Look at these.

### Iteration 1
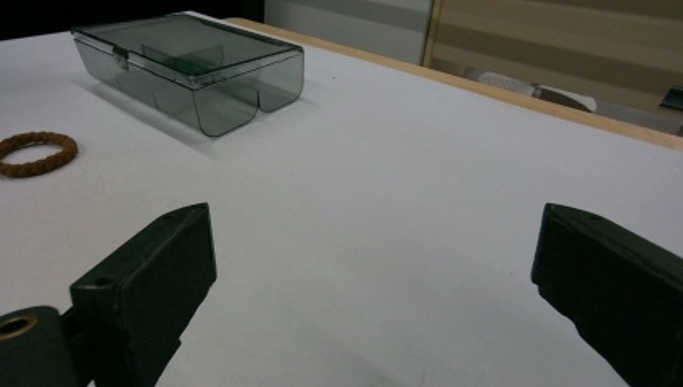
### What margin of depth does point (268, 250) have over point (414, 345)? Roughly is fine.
About 4 centimeters.

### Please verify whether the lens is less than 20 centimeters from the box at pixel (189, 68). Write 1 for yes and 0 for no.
0

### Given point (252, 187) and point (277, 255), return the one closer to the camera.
Point (277, 255).


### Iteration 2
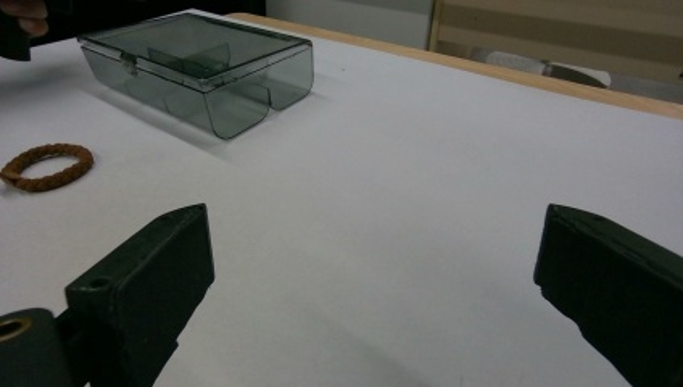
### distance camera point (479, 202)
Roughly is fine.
About 22 centimeters.

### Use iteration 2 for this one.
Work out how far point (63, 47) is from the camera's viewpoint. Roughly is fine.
About 45 centimeters.

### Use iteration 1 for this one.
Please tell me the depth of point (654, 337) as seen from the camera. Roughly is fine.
About 6 centimeters.

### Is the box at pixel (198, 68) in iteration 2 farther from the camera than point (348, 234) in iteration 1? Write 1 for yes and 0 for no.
1

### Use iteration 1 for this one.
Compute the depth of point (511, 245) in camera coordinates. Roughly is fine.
About 20 centimeters.

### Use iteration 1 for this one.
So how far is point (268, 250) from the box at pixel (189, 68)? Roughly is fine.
About 16 centimeters.

